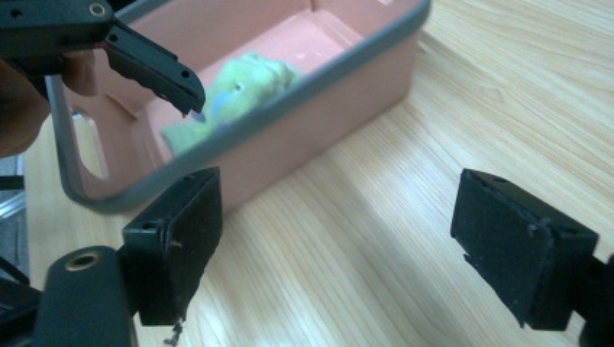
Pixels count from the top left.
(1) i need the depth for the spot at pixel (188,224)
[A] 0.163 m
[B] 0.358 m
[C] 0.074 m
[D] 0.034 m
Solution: C
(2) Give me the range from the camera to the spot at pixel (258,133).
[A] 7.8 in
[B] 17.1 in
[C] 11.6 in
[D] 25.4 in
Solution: A
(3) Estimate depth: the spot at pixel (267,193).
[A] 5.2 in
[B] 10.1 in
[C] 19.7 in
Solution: B
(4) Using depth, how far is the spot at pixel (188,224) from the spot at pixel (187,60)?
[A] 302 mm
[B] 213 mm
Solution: A
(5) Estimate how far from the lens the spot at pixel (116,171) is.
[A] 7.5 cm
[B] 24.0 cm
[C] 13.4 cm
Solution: B
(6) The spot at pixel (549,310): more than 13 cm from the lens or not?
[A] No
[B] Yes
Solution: A
